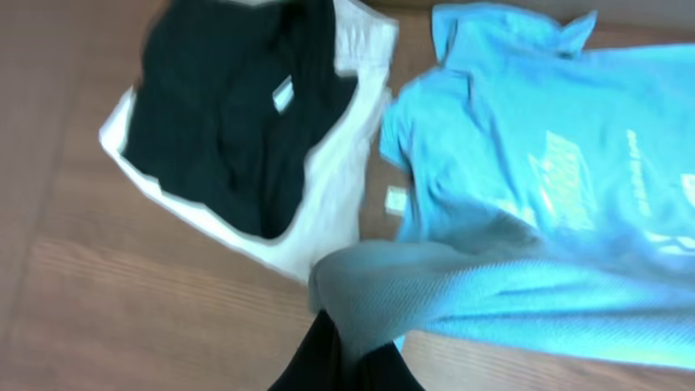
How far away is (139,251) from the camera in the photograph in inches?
18.07

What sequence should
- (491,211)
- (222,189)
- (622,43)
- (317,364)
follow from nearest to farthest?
(317,364), (222,189), (491,211), (622,43)

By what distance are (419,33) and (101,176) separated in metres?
0.47

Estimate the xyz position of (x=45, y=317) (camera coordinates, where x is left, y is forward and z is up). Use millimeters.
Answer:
(405, 465, -162)

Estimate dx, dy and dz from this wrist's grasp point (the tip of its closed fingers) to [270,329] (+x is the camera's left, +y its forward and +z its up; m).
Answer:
(0.092, 0.325, -0.125)

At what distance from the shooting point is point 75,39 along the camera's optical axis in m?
0.52

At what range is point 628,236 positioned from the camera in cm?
36.1

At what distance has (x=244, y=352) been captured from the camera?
42.1 cm

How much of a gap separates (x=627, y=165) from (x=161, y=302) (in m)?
0.57

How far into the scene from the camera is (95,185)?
1.580ft

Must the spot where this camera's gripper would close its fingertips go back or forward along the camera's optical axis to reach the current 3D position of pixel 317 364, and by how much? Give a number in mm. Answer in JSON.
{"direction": "back", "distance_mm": 33}

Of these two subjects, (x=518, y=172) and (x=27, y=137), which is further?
(x=27, y=137)

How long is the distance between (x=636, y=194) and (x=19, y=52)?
2.788 feet

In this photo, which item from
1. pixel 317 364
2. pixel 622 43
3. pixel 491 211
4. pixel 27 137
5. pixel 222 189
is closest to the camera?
pixel 317 364

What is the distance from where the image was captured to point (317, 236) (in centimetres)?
38.2

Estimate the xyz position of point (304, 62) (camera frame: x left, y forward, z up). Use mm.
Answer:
(43, 339, 129)

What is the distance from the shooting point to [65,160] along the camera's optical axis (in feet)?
1.62

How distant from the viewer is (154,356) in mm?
436

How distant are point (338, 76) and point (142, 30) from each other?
0.34 m

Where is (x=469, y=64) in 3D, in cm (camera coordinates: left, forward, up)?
(-14.2, 41.3, 15.5)

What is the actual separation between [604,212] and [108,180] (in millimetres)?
611

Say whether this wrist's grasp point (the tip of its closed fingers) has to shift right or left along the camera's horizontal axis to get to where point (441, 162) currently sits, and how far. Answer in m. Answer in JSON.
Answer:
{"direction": "right", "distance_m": 0.105}

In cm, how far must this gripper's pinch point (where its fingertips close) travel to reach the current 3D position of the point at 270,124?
26.5

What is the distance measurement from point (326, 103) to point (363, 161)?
0.07 m

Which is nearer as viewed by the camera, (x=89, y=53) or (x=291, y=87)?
(x=291, y=87)

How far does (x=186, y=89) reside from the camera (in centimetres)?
34.9

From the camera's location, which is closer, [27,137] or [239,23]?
[239,23]
